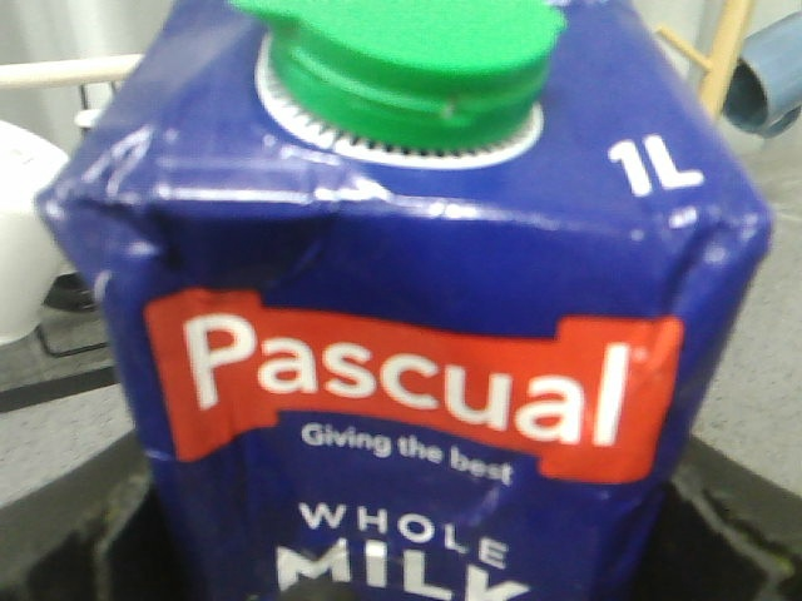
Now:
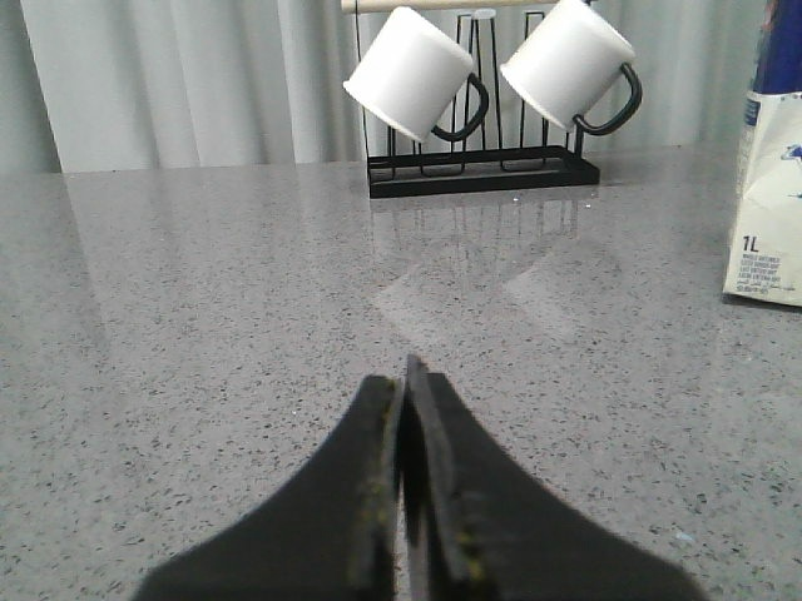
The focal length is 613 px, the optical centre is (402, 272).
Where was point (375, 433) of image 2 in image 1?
on the gripper
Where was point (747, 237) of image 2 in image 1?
out of view
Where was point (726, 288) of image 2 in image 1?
out of view
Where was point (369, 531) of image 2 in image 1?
on the gripper
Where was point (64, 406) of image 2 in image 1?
out of view
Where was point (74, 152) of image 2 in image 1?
out of view
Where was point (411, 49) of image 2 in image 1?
out of view
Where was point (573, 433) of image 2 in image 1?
out of view
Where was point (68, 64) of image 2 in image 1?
out of view
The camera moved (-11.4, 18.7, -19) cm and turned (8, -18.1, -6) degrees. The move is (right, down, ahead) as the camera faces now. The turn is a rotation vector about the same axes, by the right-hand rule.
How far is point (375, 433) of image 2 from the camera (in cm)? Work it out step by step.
Match in image 1: it moves with the camera, so can't triangulate
Estimated depth ≈ 9.3 cm
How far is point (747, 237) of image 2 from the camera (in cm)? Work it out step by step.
Match in image 1: out of view, so can't triangulate
Estimated depth ≈ 32.8 cm
